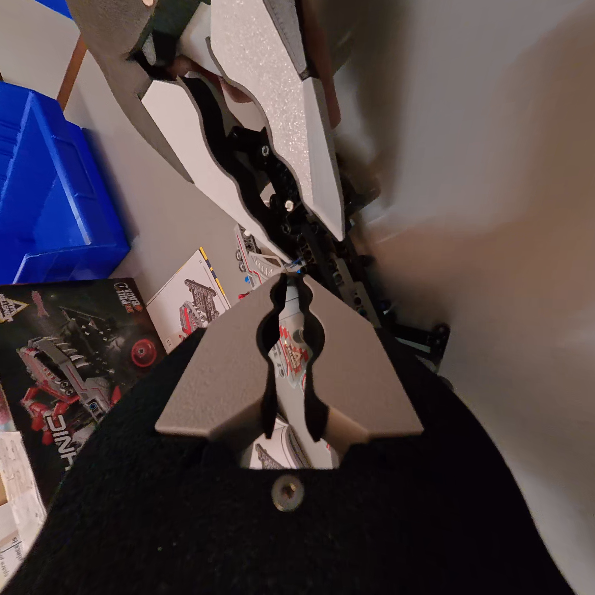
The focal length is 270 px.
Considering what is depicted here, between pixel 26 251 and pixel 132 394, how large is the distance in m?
0.60

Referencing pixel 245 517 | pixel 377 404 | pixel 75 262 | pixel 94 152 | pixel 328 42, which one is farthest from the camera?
pixel 94 152

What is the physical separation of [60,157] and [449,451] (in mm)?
428

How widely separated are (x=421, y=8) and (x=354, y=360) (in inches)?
8.13

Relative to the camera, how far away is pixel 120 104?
0.13m

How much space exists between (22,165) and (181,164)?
0.42 m

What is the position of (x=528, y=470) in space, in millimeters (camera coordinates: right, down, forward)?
(135, 102, 160)

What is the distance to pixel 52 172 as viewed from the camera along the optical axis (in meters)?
0.40

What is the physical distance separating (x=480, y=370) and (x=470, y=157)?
124 mm

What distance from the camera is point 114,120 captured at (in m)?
0.32

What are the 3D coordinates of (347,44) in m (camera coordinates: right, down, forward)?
(0.033, -0.165, 0.185)

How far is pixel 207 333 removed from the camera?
0.09 m

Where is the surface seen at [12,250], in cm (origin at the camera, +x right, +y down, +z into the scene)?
(-48.9, -7.9, 45.7)

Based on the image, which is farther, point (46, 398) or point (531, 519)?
point (46, 398)

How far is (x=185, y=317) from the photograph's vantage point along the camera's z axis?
301mm

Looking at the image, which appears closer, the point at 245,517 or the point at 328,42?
the point at 245,517

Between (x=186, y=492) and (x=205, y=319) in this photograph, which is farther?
(x=205, y=319)

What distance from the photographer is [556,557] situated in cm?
15.7

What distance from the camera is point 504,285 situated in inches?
6.18

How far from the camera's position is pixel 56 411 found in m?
0.23

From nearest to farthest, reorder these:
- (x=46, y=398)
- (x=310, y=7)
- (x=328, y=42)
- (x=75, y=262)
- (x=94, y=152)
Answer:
(x=310, y=7) → (x=328, y=42) → (x=46, y=398) → (x=75, y=262) → (x=94, y=152)

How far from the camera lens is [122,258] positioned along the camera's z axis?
34.5 centimetres

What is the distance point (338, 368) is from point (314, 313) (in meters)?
0.03
